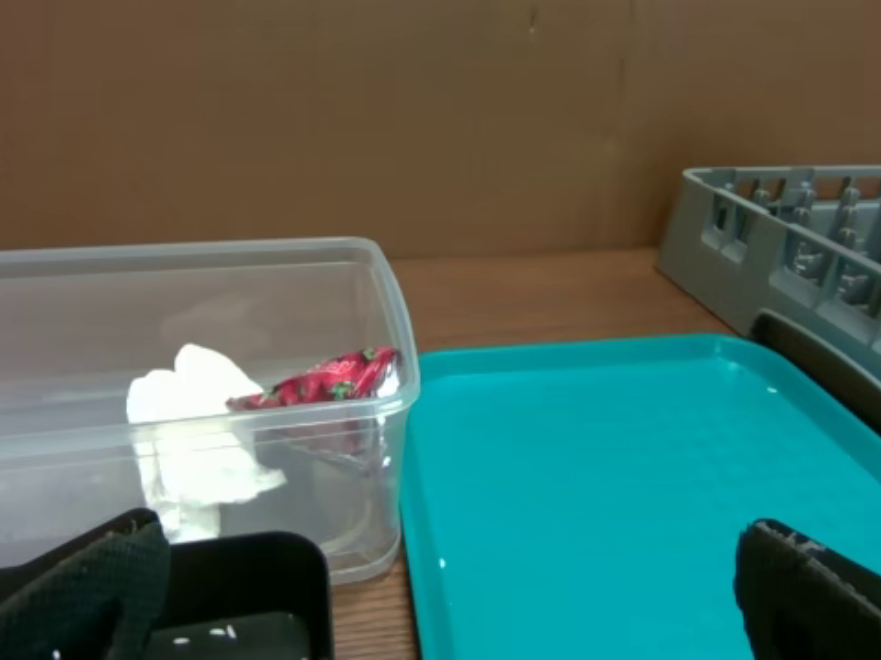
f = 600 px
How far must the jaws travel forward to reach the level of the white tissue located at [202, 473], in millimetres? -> 118 millimetres
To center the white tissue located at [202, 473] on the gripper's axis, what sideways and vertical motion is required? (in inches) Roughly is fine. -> 4 inches left; 3 inches down
